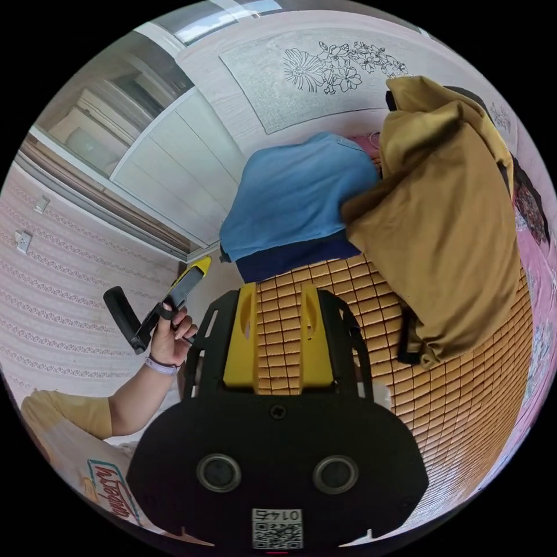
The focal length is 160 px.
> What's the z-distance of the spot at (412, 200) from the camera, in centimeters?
11.5 cm.
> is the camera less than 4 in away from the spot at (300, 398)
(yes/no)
Yes.
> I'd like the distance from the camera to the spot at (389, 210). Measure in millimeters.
137 mm.
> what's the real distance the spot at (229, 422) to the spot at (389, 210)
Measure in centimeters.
20.2 cm.
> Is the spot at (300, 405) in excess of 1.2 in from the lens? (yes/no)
Yes.
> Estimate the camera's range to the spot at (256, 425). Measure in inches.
1.6 in.
